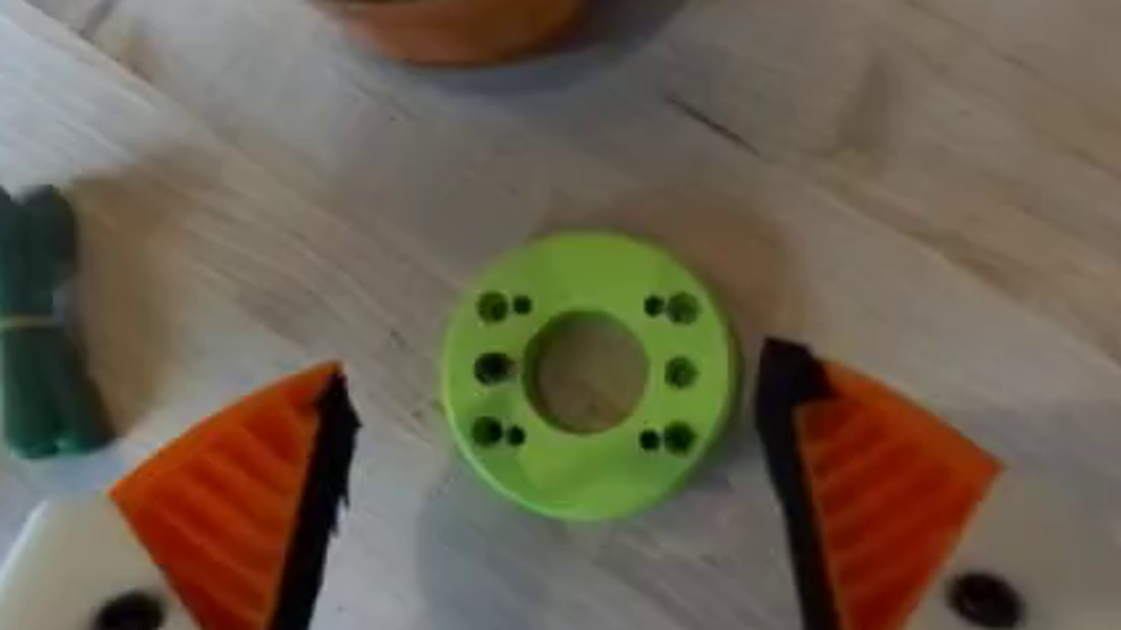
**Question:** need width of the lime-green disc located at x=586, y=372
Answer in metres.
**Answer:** Roughly 0.090 m.

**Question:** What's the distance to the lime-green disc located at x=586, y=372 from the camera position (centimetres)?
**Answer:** Roughly 31.8 cm.

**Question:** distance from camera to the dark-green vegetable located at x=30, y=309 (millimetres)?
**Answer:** Roughly 337 mm.

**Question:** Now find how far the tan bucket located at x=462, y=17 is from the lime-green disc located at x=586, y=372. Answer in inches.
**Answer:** Roughly 4.6 in.

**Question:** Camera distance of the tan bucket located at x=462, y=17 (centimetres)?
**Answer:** Roughly 28.6 cm.

